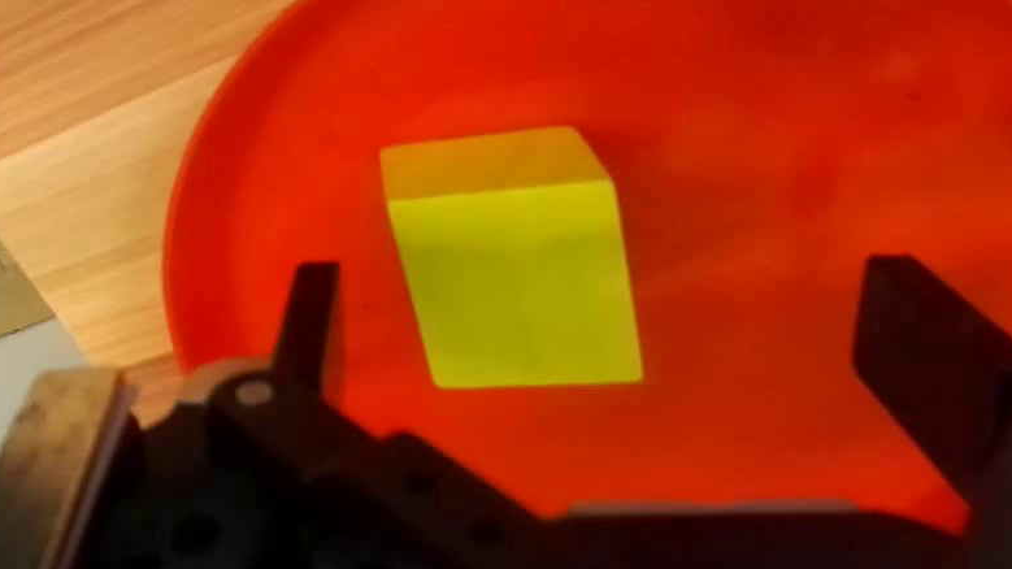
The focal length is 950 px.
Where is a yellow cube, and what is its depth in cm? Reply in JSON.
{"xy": [498, 198], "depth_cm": 15.8}
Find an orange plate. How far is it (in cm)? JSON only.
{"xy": [833, 107], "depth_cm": 16.8}
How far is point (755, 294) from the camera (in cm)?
19.2
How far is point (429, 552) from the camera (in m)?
0.08
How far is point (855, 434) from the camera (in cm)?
20.1
